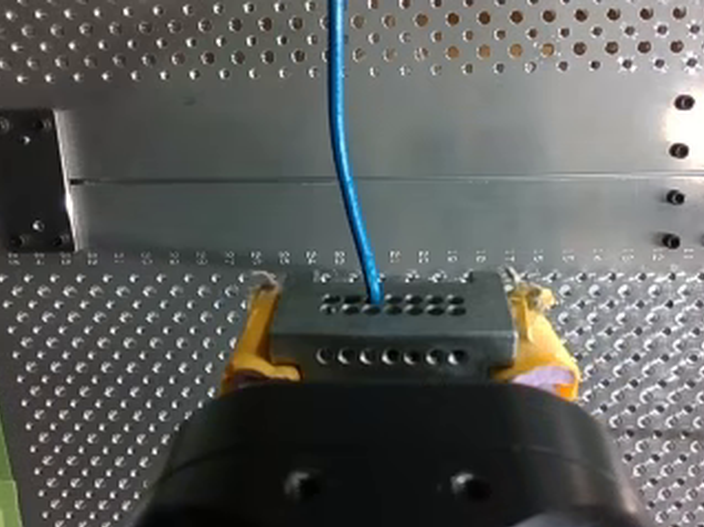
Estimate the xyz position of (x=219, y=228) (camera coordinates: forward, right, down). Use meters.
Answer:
(0.491, -0.096, -0.025)

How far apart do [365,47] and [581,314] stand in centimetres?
24.0

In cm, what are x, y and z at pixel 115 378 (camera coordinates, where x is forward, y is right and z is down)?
(53.2, -18.4, 9.0)

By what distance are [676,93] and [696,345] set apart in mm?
179

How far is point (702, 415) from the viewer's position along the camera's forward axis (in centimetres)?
48.1

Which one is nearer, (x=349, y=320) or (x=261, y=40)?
(x=349, y=320)

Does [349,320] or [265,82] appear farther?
[265,82]

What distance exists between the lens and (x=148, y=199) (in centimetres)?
49.2

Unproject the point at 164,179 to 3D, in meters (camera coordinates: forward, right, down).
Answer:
(0.486, -0.133, -0.059)

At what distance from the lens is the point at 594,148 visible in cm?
44.2

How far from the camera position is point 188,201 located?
0.488m

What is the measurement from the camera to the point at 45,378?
540mm

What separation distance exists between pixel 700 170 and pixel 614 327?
122mm

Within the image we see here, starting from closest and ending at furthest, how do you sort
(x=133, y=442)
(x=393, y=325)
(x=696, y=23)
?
(x=393, y=325), (x=696, y=23), (x=133, y=442)

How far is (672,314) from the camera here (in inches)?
18.28

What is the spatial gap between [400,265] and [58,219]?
252 mm

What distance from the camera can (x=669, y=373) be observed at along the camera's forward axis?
1.562 feet

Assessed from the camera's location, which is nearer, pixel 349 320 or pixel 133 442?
pixel 349 320

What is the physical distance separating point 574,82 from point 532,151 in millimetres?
51

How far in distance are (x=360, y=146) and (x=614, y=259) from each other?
0.195 metres

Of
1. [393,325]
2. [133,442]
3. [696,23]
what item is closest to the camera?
[393,325]

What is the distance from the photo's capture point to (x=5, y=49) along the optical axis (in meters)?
0.478

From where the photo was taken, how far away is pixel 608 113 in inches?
17.11
